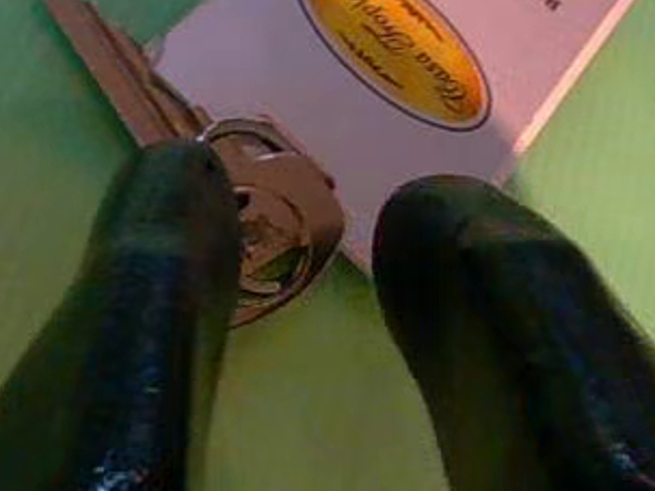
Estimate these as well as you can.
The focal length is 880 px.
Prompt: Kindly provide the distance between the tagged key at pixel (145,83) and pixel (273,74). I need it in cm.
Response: 2.0 centimeters

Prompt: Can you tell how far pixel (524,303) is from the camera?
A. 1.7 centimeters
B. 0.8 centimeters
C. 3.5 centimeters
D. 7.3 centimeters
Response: D. 7.3 centimeters

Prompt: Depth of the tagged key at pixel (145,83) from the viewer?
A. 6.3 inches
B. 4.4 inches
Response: B. 4.4 inches

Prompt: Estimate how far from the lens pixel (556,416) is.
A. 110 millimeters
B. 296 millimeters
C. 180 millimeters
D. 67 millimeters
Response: D. 67 millimeters

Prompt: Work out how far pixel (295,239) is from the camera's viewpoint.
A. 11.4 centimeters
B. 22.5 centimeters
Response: A. 11.4 centimeters

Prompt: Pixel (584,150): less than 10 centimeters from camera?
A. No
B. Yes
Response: A. No

